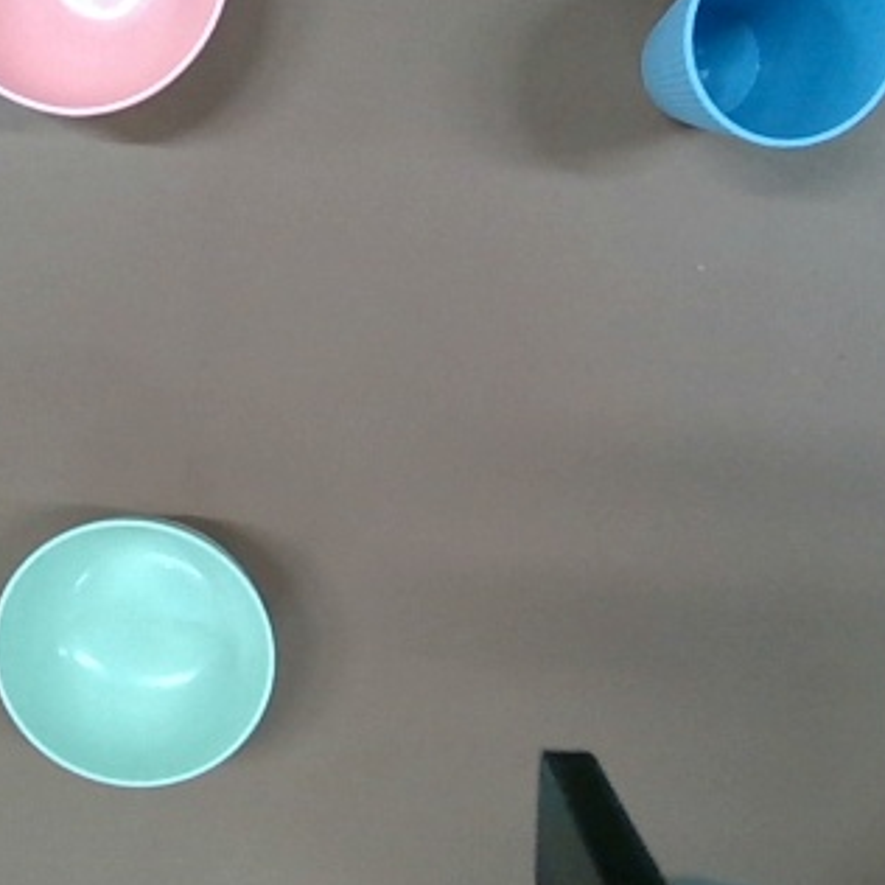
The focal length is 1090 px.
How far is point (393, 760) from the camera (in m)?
0.577
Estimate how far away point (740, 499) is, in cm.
54.5
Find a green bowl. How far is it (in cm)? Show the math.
Location: (130, 634)
Edge pixels: (133, 519), (133, 785)
Size in the image = 785 - 519 = 266 px
Real size ≈ 13.0 cm
Distance from the camera = focal length * real size / size in the image = 1090 * 13.0 / 266 = 53.3 cm
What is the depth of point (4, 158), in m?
0.526
